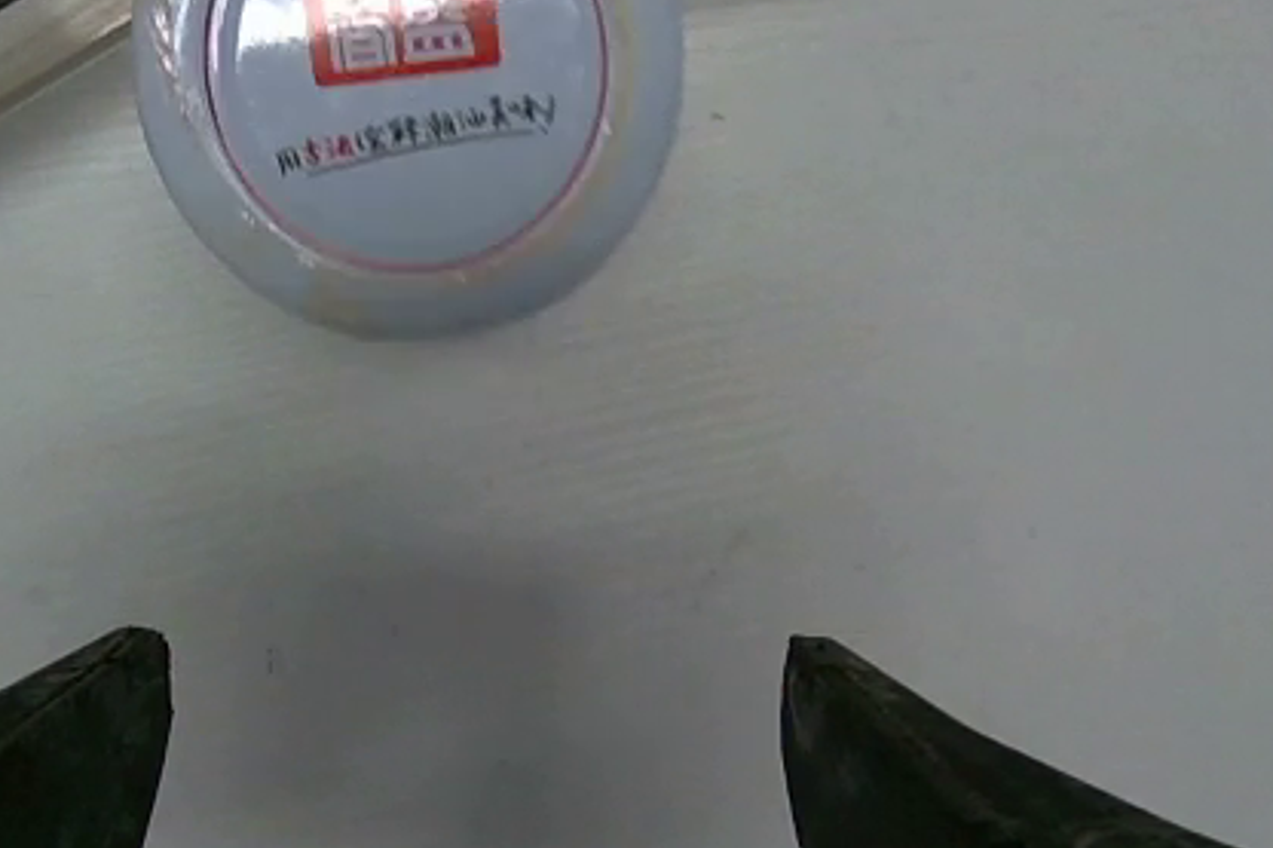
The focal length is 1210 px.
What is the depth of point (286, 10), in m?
0.129
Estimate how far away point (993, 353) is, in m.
0.246
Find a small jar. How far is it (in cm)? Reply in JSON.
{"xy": [408, 47], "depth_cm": 13.1}
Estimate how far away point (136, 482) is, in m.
0.238
